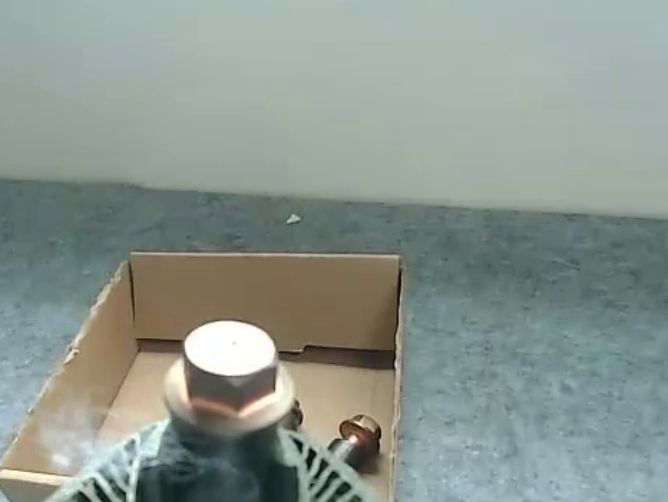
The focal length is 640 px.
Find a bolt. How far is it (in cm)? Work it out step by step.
Pixel: (360, 445)
Endpoints: (339, 427), (378, 453)
Size in the image = sqrt((378 - 339)^2 + (453 - 427)^2) = 47 px
Physical size ≈ 2.0 cm
Depth = focal length * physical size / size in the image = 640 * 2.0 / 47 = 27.2 cm
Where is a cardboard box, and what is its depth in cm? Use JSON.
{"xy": [331, 309], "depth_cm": 34.3}
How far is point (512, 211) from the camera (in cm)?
44.7
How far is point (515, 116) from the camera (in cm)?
41.5
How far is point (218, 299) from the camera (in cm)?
35.7
